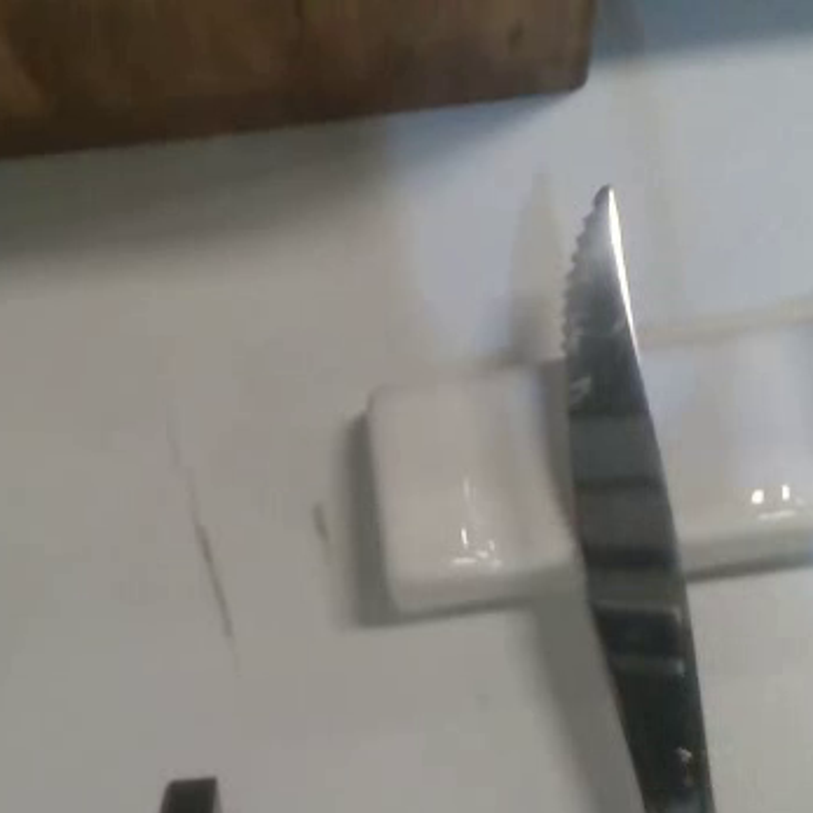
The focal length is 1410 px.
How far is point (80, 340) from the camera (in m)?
0.305
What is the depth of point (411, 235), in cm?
29.8
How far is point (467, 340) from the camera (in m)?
0.292
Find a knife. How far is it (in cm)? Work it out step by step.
Location: (643, 607)
Edge pixels: (591, 616), (687, 598)
Apparent size = √((687 - 591)² + (616 - 598)²) = 98 px
Real size ≈ 1.8 cm
Distance from the camera = focal length × real size / apparent size = 1410 × 1.8 / 98 = 25.9 cm
